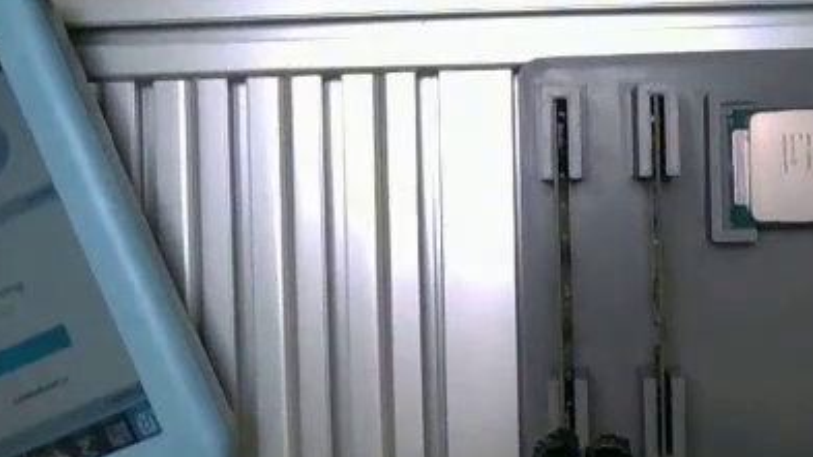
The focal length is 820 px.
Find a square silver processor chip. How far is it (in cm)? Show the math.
Position in the image: (797, 162)
Endpoints: (797, 110), (797, 222)
Span in the image = 222 - 110 = 112 px
True span: about 4.2 cm
Depth = focal length * true span / span in the image = 820 * 4.2 / 112 = 30.8 cm
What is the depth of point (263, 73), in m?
0.332
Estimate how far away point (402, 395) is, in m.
0.331
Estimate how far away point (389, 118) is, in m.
0.330
